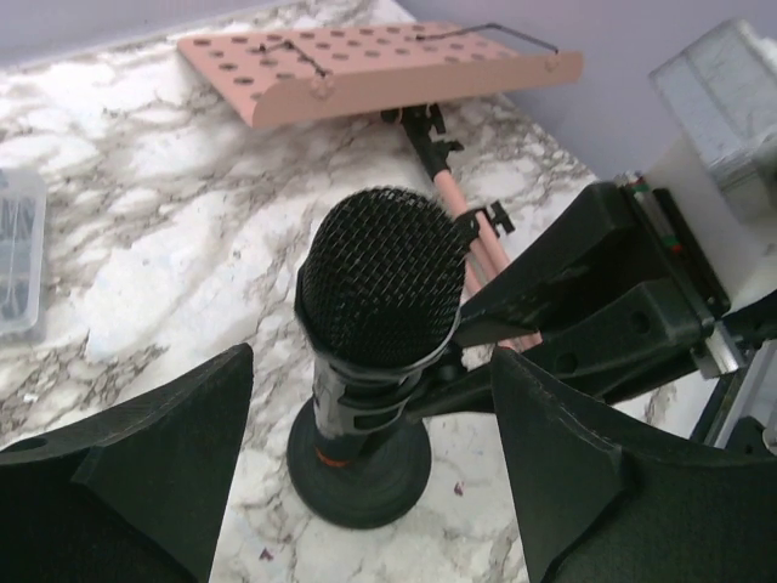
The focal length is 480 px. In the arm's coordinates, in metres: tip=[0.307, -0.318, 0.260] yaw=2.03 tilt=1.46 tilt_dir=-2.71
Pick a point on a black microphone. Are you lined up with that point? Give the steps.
Black microphone: at (381, 273)
Where the gripper would land if it went straight down: (370, 357)
Offset right in the picture ≈ -0.007 m, after correcting for the viewing angle (in raw pixels, the point is right of the landing spot)
Offset up in the picture ≈ 0.004 m
Picture right, in the arm's axes = (cos(yaw), sin(yaw)) = (cos(2.03), sin(2.03)) = (-0.443, 0.896)
Picture up, in the arm's axes = (-sin(yaw), cos(yaw)) = (-0.896, -0.443)
Move = offset right · picture right + offset up · picture up = -0.007 · (-0.443, 0.896) + 0.004 · (-0.896, -0.443) = (0.000, -0.008) m
Target = tip + move = (0.307, -0.318) + (0.000, -0.008) = (0.307, -0.326) m
Distance to move = √(0.000² + (-0.008)²) = 0.008 m
Lined up (within 0.02 m)? 0.008 < 0.02, so yes
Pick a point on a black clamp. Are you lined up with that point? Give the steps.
Black clamp: at (468, 224)
Where the gripper would land if it went straight down: (370, 357)
Offset right in the picture ≈ 0.134 m
Offset up in the picture ≈ 0.247 m
Picture right, in the arm's axes = (cos(yaw), sin(yaw)) = (cos(2.03), sin(2.03)) = (-0.443, 0.896)
Picture up, in the arm's axes = (-sin(yaw), cos(yaw)) = (-0.896, -0.443)
Move = offset right · picture right + offset up · picture up = 0.134 · (-0.443, 0.896) + 0.247 · (-0.896, -0.443) = (-0.281, 0.011) m
Target = tip + move = (0.307, -0.318) + (-0.281, 0.011) = (0.026, -0.307) m
Distance to move = √((-0.281)² + 0.011²) = 0.281 m
Lined up (within 0.02 m)? 0.281 ≥ 0.02, so no
